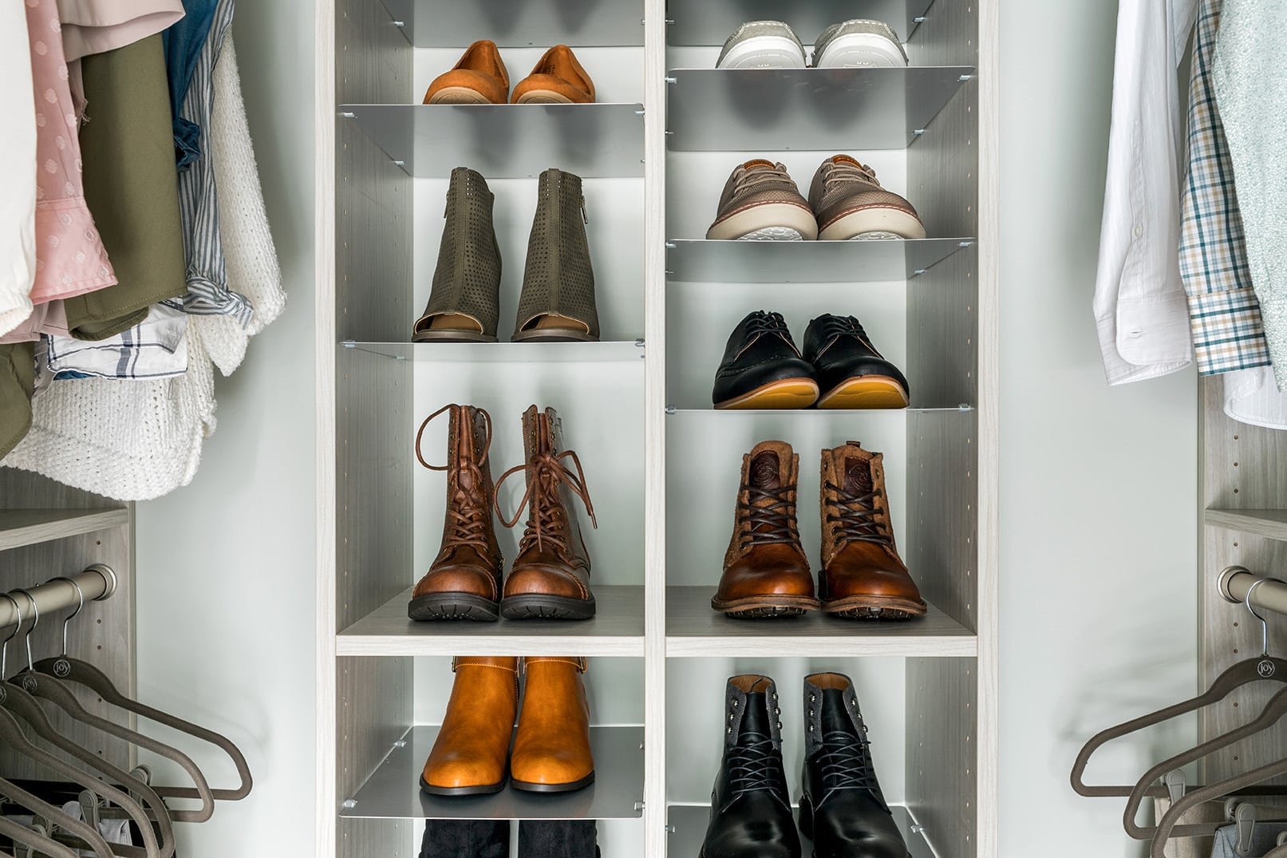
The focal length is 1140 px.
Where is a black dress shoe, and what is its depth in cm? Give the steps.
Position in the image: (850, 366)
Edge pixels: (808, 323), (905, 407)
Apparent size = √((905 − 808)² + (407 − 323)²) = 128 px
Real size ≈ 14.1 cm
Depth = focal length × real size / apparent size = 1140 × 14.1 / 128 = 125.6 cm
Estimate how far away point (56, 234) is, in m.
1.006
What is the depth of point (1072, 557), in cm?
154.8
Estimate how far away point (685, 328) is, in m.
1.522
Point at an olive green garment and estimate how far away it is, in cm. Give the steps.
Position in the image: (129, 188)
Edge pixels: (126, 327), (132, 44)
Apparent size = √((132 − 126)² + (327 − 44)²) = 283 px
Real size ≈ 27.0 cm
Depth = focal length × real size / apparent size = 1140 × 27.0 / 283 = 108.8 cm
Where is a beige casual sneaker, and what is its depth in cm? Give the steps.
Position in the image: (858, 203)
Edge pixels: (814, 182), (924, 236)
Apparent size = √((924 − 814)² + (236 − 182)²) = 123 px
Real size ≈ 13.7 cm
Depth = focal length × real size / apparent size = 1140 × 13.7 / 123 = 127.0 cm
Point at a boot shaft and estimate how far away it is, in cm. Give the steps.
Position in the image: (558, 259)
Edge pixels: (558, 170), (558, 325)
Apparent size = 325 − 170 = 155 px
Real size ≈ 18.2 cm
Depth = focal length × real size / apparent size = 1140 × 18.2 / 155 = 133.9 cm
